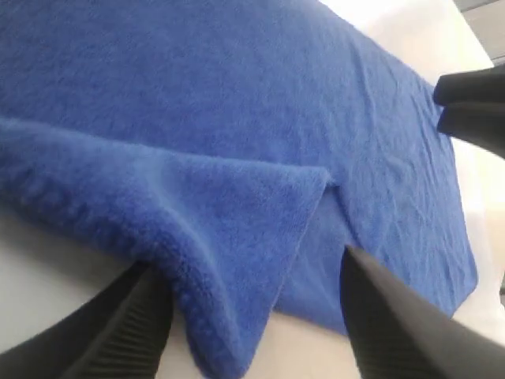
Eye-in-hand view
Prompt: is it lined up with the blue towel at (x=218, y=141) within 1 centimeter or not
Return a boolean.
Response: False

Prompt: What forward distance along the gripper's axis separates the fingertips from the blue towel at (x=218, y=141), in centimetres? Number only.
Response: 7

